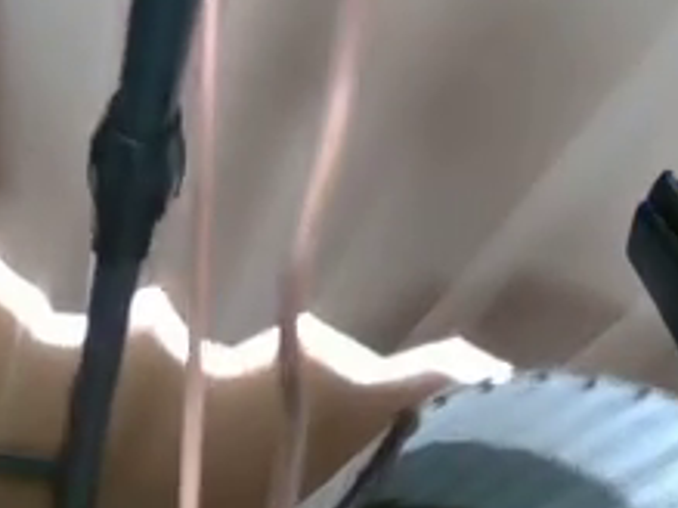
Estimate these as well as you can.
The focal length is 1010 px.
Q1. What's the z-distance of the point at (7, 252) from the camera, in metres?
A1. Roughly 1.035 metres from the viewpoint.

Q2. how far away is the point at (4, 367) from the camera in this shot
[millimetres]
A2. I'd say 1014 millimetres.

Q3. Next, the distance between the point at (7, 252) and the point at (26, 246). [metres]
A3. Estimated: 0.029 metres.

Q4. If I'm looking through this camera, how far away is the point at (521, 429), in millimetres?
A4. Estimated at 832 millimetres.

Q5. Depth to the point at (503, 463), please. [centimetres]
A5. I'd estimate 90.5 centimetres.

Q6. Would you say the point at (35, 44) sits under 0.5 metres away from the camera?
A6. No

